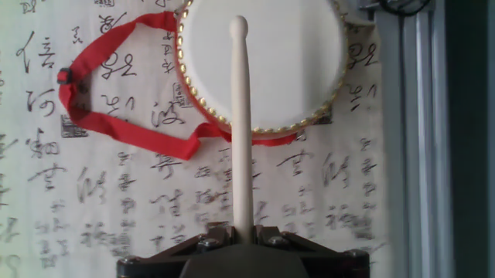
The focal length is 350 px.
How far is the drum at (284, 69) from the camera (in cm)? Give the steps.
Physical span ≈ 15.8 cm
Edges: (179, 69), (345, 69)
Apparent span = 345 − 179 = 166 px
Distance from the camera = focal length × physical span / apparent span = 350 × 15.8 / 166 = 33.3 cm
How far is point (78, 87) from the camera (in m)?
0.427
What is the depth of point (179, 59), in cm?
33.1
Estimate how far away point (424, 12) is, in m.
0.451
